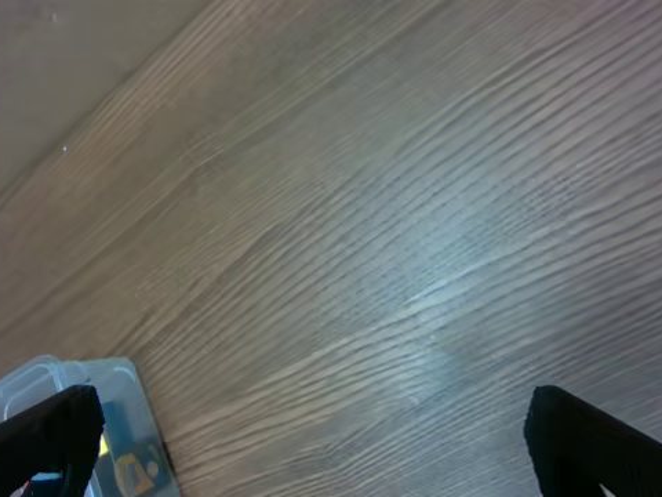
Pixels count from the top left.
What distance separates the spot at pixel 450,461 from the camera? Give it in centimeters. 35
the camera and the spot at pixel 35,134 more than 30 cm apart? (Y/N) Y.
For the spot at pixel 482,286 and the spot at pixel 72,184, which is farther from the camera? spot at pixel 72,184
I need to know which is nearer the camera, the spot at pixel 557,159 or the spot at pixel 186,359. spot at pixel 557,159
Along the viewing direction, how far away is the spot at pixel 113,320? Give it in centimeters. 48
